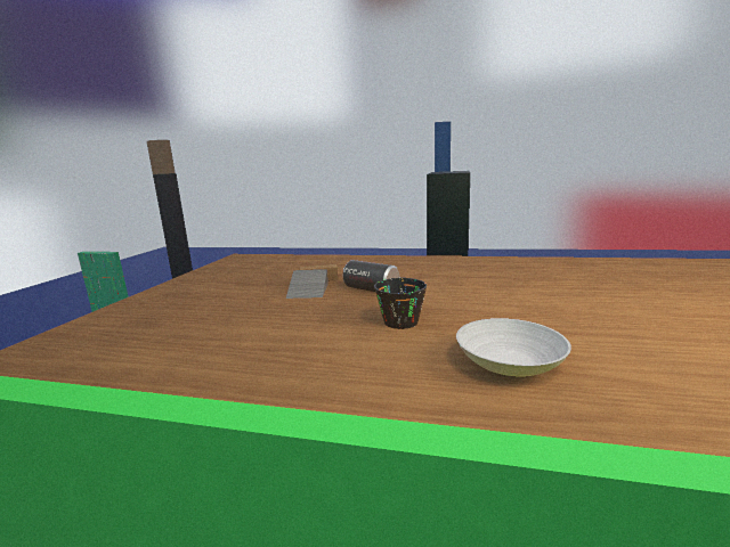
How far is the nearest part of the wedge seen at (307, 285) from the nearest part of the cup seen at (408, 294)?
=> 19.3 cm
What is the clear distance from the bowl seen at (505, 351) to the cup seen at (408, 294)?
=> 10.0 cm
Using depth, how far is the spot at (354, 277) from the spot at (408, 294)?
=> 25.5 cm
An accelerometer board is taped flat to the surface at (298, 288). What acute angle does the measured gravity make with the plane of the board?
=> 69 degrees
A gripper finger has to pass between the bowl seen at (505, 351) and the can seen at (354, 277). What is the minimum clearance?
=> 26.9 cm
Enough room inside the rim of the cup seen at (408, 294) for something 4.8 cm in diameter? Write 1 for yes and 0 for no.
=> 1
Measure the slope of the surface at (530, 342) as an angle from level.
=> 40 degrees
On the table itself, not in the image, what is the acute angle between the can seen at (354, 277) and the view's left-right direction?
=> 37 degrees
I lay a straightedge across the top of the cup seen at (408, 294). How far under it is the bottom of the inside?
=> 6.9 cm
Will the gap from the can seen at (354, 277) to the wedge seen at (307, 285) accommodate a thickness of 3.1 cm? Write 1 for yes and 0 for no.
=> 1
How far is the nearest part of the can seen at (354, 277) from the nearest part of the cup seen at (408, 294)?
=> 9.8 cm
